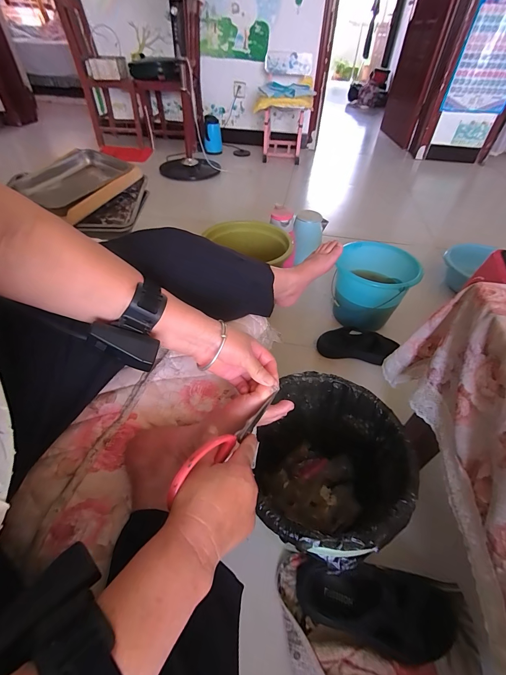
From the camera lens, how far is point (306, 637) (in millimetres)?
518

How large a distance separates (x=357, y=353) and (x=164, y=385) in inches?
27.56

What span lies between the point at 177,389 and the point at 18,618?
27.1cm

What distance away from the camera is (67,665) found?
16.7 centimetres

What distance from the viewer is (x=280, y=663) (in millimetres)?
502

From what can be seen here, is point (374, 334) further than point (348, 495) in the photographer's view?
Yes

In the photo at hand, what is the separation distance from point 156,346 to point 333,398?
1.265 ft

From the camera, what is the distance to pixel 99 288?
30.8 cm

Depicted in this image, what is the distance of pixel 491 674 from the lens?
0.503m

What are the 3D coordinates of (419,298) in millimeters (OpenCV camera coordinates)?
(721, -170, 1315)

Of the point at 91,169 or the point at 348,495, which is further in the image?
the point at 91,169

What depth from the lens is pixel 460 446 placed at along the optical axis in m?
0.462

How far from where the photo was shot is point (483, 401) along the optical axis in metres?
0.436

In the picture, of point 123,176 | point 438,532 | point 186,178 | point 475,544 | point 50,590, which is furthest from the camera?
point 186,178

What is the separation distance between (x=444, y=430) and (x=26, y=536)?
0.606 meters

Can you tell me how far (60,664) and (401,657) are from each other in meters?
0.606

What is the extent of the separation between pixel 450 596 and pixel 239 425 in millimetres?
564

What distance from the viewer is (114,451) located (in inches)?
15.66

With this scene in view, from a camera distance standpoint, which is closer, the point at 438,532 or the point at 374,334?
the point at 438,532

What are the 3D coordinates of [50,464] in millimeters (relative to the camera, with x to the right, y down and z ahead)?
(-241, 152, 363)

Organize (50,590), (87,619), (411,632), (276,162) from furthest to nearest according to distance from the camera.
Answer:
(276,162) → (411,632) → (50,590) → (87,619)

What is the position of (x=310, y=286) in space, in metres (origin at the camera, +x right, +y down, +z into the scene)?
(0.221, -0.195, 1.164)

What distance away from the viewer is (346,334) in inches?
39.18
